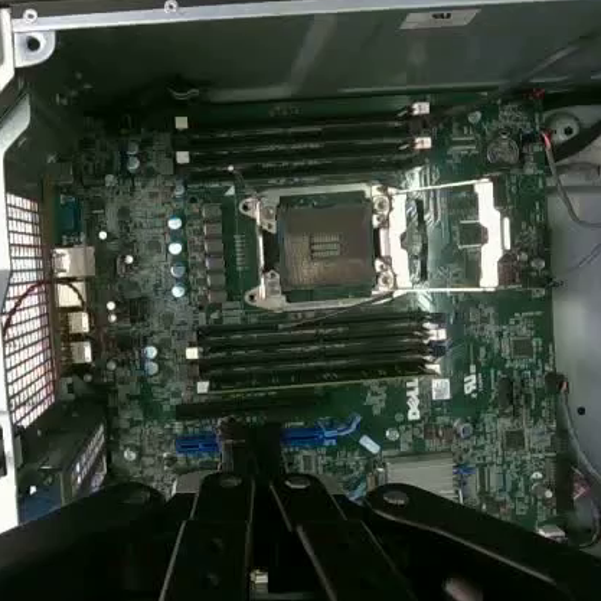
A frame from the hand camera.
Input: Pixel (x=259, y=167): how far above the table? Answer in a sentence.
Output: Measured up from the table, pixel (x=259, y=167) is at 1.7 cm.
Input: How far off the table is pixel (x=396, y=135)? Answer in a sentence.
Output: Relative to the table, the height of pixel (x=396, y=135) is 1.9 cm.
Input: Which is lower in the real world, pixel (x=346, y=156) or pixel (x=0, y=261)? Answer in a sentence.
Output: The one that's lower is pixel (x=346, y=156).
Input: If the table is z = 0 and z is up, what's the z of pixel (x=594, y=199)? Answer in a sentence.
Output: Measured up from the table, pixel (x=594, y=199) is at 0.0 cm.
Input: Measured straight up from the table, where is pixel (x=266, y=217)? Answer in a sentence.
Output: Relative to the table, the height of pixel (x=266, y=217) is 1.8 cm.
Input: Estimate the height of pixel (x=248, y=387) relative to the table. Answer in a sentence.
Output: Relative to the table, the height of pixel (x=248, y=387) is 1.9 cm.
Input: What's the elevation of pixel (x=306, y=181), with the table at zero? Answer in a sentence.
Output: Pixel (x=306, y=181) is 1.6 cm above the table.
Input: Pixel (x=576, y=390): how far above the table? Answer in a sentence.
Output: Relative to the table, the height of pixel (x=576, y=390) is 0.0 cm.
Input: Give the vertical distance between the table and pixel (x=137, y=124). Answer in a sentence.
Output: Pixel (x=137, y=124) is 1.7 cm above the table.
